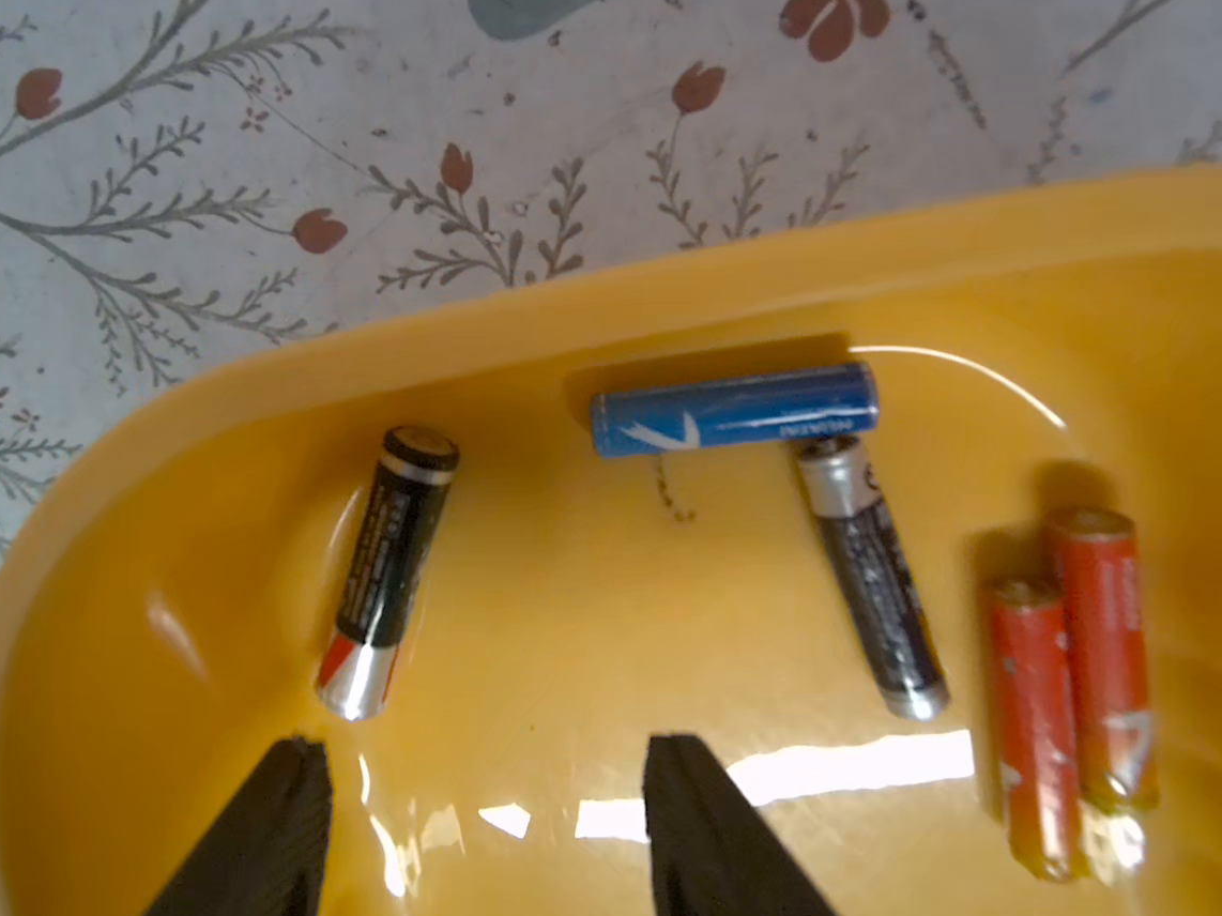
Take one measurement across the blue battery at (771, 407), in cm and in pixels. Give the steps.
Real size ~ 4.3 cm
Edges: (593, 429), (877, 395)
Apparent size = sqrt((877 - 593)**2 + (429 - 395)**2) = 286 px
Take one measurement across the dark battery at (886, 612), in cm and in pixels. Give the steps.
Real size ~ 4.4 cm
Edges: (825, 439), (924, 720)
Apparent size = sqrt((924 - 825)**2 + (720 - 439)**2) = 298 px
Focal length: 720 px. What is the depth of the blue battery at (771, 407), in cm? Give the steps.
Distance = focal length * real size / apparent size = 720 * 4.3 / 286 = 10.8 cm
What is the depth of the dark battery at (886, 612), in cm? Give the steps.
Distance = focal length * real size / apparent size = 720 * 4.4 / 298 = 10.6 cm
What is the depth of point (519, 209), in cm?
12.3
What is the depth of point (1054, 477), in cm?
10.9
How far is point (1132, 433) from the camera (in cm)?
10.6
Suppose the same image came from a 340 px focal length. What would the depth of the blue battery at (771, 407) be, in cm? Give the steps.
Distance = focal length * real size / apparent size = 340 * 4.3 / 286 = 5.1 cm
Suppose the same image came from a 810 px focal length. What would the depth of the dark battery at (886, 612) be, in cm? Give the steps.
Distance = focal length * real size / apparent size = 810 * 4.4 / 298 = 12.0 cm
